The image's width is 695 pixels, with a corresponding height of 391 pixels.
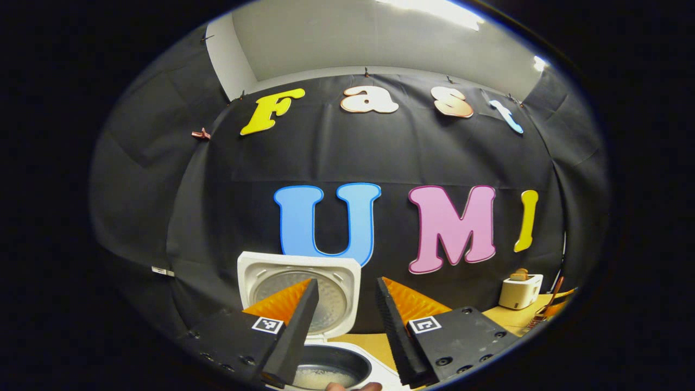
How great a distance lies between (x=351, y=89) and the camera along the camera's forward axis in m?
0.634

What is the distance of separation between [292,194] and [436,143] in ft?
1.732

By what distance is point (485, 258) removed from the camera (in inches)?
17.04

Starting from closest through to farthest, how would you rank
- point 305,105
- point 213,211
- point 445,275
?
point 445,275
point 213,211
point 305,105

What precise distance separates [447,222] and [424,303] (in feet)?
1.496

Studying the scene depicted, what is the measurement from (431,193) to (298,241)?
42.9 cm

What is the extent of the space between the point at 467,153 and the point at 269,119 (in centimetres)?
81.4

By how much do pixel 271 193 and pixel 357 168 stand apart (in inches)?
11.36

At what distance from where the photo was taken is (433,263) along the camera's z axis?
17.67 inches

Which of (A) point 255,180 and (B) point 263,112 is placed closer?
(A) point 255,180

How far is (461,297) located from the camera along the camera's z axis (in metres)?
0.428

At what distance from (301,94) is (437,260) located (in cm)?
93.2

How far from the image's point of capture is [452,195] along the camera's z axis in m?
0.481

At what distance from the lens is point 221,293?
438mm

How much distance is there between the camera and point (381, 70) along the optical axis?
2.373 ft

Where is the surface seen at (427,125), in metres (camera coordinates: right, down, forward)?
(0.302, -0.321, 0.553)

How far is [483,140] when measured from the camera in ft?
1.719

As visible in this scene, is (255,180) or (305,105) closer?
(255,180)

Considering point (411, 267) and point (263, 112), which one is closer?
point (411, 267)

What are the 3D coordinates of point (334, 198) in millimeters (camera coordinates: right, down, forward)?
(-36, -6, 505)

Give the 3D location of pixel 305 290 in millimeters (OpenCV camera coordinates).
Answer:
(-33, 81, 118)

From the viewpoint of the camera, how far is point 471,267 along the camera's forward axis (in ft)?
1.437

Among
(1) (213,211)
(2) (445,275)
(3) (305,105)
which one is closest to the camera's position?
(2) (445,275)
